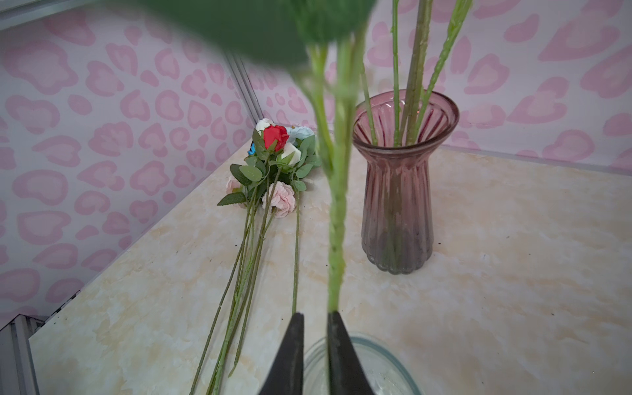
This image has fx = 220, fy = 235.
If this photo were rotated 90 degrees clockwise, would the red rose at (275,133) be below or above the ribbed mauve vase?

Above.

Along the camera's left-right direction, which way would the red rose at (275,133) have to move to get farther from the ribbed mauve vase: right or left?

Left.

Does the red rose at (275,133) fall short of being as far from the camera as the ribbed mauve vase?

No.

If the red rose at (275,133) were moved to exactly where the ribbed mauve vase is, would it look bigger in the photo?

Yes.

